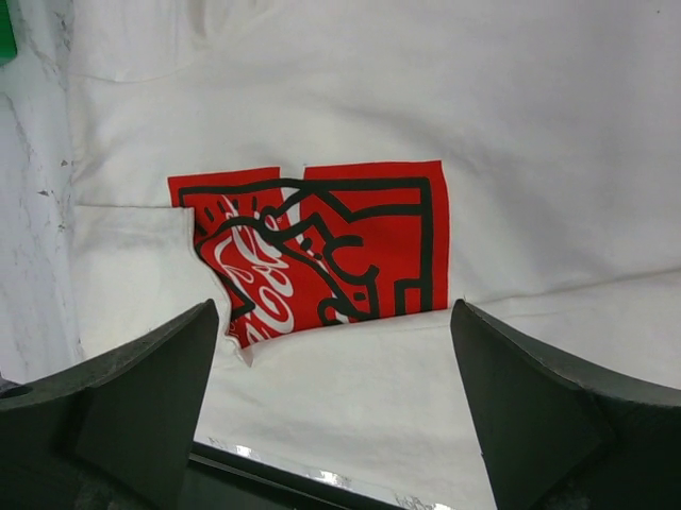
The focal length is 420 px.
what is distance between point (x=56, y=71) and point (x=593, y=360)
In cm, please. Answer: Approximately 54.6 cm
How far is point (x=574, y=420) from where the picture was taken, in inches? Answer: Approximately 2.9 in
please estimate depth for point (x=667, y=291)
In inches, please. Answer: Approximately 7.9 in
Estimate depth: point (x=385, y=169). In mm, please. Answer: Approximately 264 mm
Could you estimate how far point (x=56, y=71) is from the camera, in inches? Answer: Approximately 17.1 in
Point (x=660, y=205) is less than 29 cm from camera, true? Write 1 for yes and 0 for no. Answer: 1
